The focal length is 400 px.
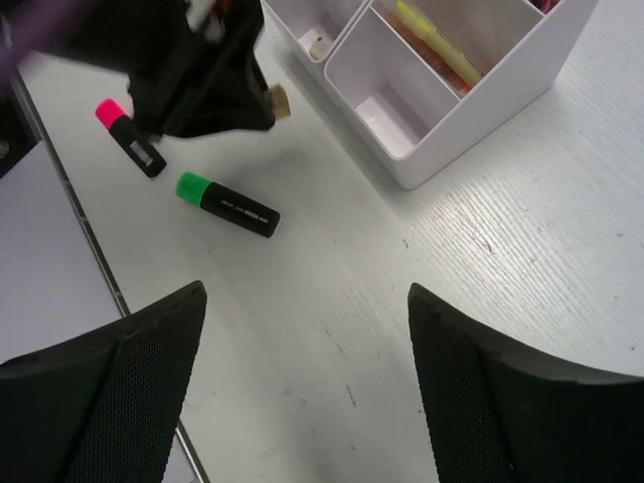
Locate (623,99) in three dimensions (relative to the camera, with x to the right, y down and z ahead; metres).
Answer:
(0.219, -0.108, 0.283)

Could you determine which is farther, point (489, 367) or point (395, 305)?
point (395, 305)

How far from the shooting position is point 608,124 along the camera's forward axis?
11.15 inches

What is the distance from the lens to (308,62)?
311 millimetres

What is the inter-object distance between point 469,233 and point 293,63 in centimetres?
22.5

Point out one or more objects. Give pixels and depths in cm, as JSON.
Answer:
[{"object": "green highlighter", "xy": [226, 205], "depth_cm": 34.9}]

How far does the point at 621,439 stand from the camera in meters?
0.047

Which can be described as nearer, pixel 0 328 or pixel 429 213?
pixel 429 213

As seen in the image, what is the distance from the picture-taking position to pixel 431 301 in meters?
0.122

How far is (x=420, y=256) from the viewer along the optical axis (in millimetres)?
308

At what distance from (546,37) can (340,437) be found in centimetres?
29.7

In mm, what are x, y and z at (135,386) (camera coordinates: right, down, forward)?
(-44, 33, 92)

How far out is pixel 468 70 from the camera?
0.877 ft

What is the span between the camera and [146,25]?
17.8 cm

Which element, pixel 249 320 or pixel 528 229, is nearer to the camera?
pixel 528 229

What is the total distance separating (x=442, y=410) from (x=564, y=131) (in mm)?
272

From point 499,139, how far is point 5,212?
52.5 centimetres

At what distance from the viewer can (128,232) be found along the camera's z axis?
39.4cm
